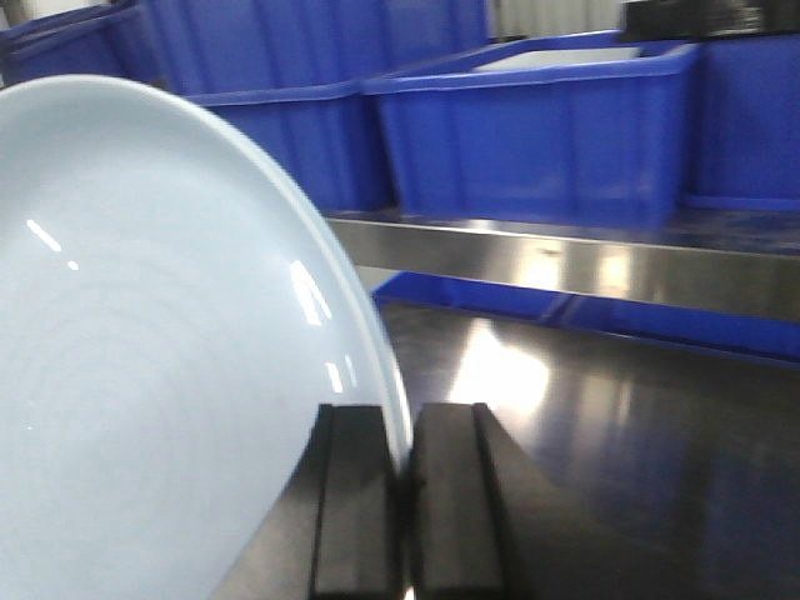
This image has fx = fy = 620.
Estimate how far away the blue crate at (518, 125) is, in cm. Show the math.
Actual size ~ 32.9 cm
Endpoints: (382, 120), (686, 132)
Apparent size = sqrt((686 - 382)**2 + (132 - 120)**2) = 304 px
Distance from the camera = focal length * actual size / apparent size = 620 * 32.9 / 304 = 67.1 cm
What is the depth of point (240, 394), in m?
0.150
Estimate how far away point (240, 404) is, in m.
0.151
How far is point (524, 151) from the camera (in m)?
0.676
